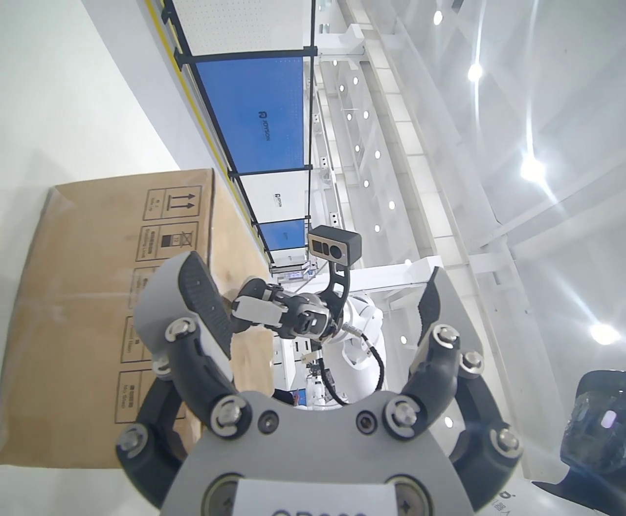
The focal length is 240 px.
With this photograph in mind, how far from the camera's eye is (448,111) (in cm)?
499.5

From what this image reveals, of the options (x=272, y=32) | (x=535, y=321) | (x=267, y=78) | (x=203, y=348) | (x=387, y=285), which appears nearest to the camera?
(x=203, y=348)

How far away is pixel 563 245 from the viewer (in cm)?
347.2

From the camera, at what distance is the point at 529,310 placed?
4088 mm

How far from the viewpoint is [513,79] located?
362.3cm

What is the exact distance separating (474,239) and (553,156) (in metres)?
2.028

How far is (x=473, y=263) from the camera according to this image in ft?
16.143

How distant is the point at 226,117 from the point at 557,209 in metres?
4.962

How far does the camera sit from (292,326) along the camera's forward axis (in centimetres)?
25.0

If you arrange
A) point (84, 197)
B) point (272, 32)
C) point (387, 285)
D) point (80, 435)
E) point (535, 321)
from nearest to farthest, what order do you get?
point (80, 435) < point (84, 197) < point (272, 32) < point (535, 321) < point (387, 285)

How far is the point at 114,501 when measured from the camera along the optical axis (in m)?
0.227

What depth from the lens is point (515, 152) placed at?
12.845ft

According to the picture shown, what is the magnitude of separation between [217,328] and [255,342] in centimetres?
25.6

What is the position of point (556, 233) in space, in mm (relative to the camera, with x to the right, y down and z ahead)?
(3855, -396, 3556)

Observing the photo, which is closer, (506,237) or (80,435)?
(80,435)

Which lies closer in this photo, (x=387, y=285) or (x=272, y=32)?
(x=272, y=32)

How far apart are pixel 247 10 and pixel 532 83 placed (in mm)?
4440

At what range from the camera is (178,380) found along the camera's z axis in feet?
0.212

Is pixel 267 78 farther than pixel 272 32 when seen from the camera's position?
Yes

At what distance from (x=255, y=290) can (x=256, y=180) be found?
3.388 m

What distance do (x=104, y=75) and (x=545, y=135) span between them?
5271mm

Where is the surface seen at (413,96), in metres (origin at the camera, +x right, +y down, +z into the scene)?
(2.422, -4.149, 5.829)

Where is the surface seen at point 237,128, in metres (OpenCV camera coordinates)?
(-0.899, -1.431, 2.528)
